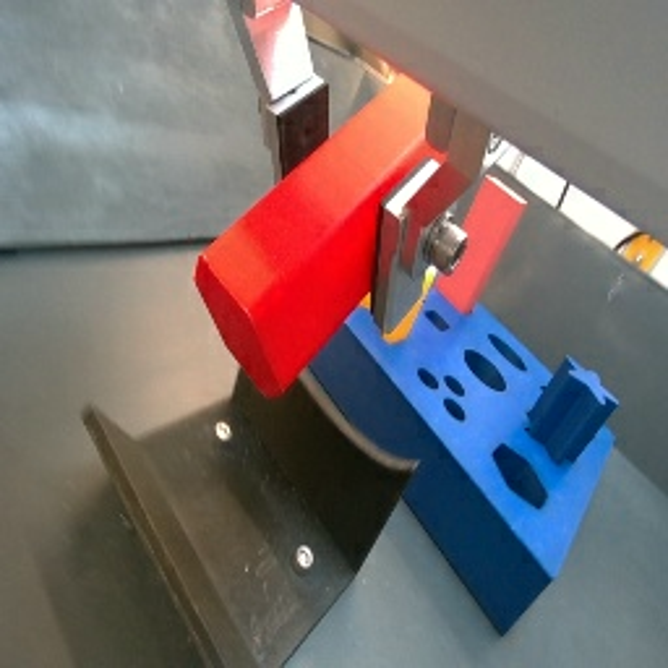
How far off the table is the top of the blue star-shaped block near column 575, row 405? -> 3.9 inches
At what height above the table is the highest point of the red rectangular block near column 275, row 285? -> 7.3 inches
